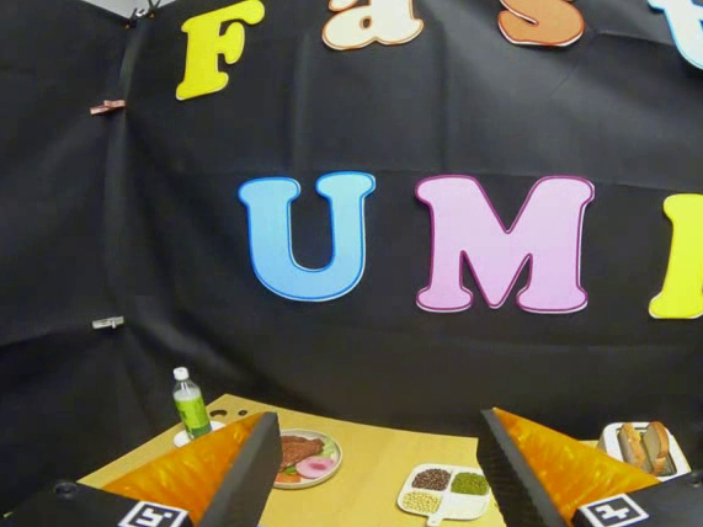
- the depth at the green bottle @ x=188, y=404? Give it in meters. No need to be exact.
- 0.75m
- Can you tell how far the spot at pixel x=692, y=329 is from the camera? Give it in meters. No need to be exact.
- 0.62m
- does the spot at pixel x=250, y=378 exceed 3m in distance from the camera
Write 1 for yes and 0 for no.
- 0
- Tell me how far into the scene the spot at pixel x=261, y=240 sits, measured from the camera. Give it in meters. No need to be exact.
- 0.92m
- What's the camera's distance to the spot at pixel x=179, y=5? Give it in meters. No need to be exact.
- 0.92m
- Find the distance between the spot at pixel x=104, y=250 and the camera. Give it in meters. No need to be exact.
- 1.07m
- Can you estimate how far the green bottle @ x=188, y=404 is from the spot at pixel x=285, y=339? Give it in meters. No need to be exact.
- 0.30m
